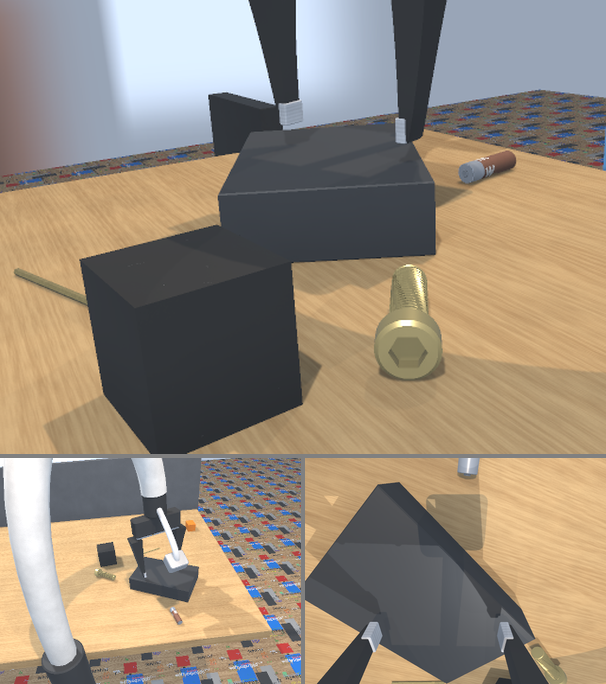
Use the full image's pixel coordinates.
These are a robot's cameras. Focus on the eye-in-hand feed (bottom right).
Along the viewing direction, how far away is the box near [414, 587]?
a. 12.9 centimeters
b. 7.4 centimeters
a.
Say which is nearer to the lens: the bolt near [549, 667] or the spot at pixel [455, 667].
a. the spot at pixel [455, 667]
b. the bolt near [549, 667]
a.
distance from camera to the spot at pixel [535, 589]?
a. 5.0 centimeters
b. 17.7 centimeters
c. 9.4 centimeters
b.
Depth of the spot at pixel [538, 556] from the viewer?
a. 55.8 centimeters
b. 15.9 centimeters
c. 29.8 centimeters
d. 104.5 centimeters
b.
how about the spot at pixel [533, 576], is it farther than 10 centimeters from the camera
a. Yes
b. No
a.
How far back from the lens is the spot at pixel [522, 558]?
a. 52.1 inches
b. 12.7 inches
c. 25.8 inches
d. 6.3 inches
d.
